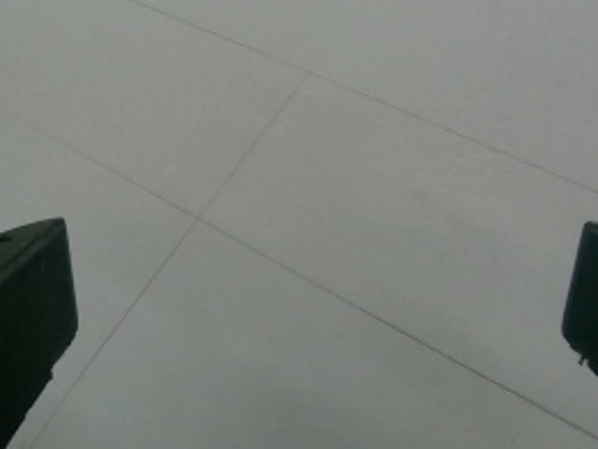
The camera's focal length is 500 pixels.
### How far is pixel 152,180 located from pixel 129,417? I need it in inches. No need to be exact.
4 inches

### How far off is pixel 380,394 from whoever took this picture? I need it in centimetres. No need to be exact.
18 centimetres

